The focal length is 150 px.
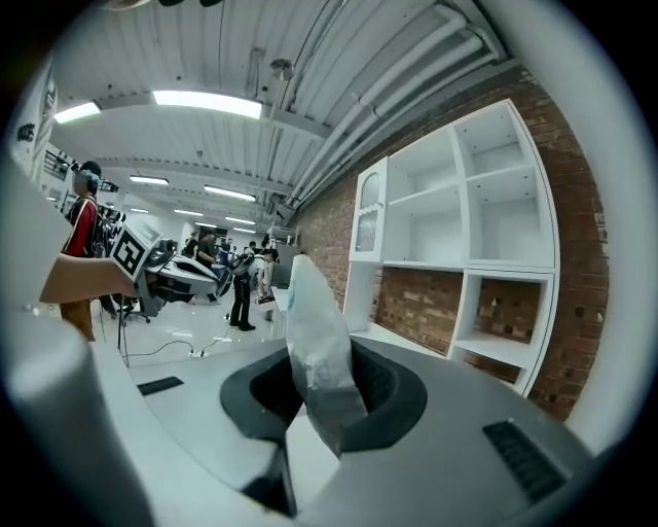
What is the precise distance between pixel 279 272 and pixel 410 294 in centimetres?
248.5

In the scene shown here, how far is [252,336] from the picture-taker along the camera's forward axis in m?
2.12

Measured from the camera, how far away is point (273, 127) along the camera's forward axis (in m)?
1.68

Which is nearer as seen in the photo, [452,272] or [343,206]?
[452,272]

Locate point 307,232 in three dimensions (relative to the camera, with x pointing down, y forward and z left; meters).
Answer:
(-0.581, 3.097, 0.389)

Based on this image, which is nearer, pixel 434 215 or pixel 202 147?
pixel 434 215

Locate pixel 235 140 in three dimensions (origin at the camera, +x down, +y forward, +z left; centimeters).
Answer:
(-192.5, 191.7, 145.8)

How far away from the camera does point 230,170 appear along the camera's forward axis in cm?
282.9

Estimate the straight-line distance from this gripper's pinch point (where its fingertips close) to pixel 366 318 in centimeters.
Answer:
114.2

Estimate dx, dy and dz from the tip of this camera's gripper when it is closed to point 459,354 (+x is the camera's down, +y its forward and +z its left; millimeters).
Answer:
(286, 308, -484)

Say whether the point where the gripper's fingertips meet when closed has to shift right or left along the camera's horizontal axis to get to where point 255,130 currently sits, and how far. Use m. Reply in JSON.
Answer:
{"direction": "left", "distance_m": 1.015}

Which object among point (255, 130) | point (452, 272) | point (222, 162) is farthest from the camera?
point (222, 162)

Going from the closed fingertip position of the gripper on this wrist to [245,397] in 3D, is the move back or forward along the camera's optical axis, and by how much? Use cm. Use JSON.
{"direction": "back", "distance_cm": 5.9}

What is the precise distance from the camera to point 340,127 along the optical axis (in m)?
1.23

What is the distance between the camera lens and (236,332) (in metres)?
2.10

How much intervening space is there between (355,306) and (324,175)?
6.400 ft

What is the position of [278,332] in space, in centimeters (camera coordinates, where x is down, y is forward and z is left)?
(102.5, 205.4, 69.9)

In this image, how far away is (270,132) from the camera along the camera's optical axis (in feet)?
5.83

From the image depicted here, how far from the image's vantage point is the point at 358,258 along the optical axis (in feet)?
3.17

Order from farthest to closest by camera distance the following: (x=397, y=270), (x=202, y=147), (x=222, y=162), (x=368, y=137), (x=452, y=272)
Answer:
(x=222, y=162)
(x=202, y=147)
(x=368, y=137)
(x=397, y=270)
(x=452, y=272)

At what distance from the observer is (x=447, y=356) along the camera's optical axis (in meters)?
0.42

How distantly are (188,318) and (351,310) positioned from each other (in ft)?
9.18

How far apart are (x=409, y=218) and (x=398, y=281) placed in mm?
434

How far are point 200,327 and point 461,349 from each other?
9.688 feet

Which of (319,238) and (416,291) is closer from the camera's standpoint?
(416,291)

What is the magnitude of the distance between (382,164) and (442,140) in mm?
370

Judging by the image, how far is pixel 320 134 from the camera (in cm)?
156.0
